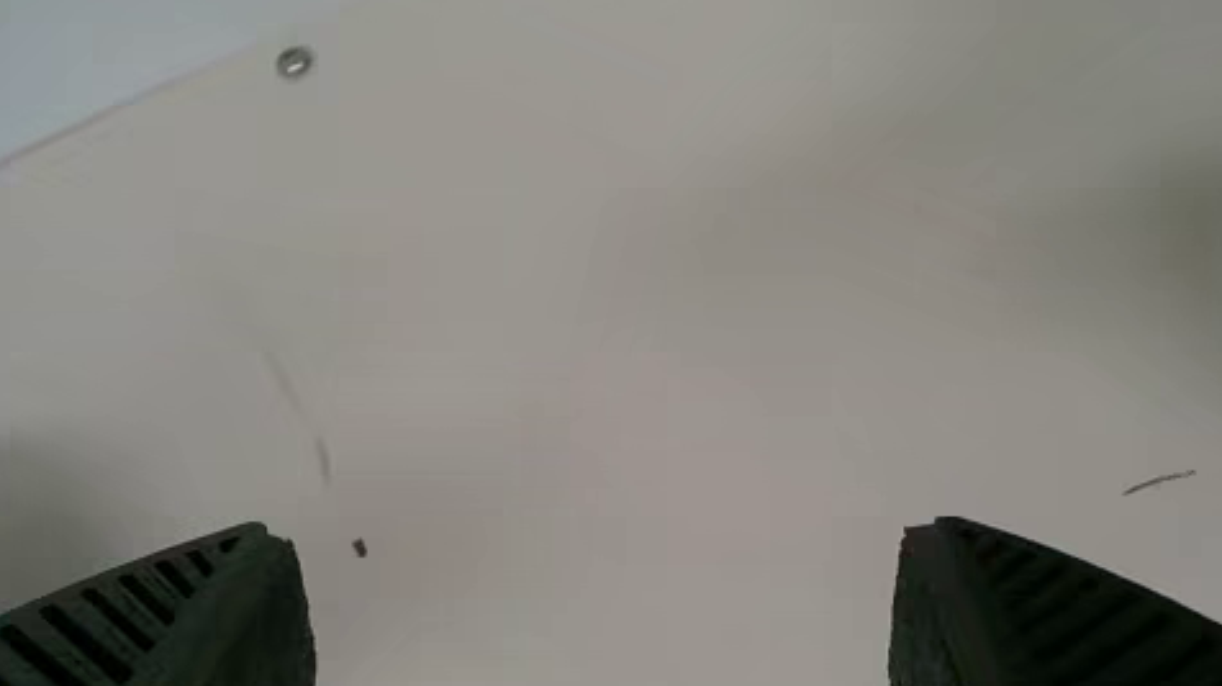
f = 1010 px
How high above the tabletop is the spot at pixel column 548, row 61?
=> approximately 0.0 cm
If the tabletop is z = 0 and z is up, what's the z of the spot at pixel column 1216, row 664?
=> approximately 21.7 cm
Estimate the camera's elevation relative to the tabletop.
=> approximately 31.3 cm
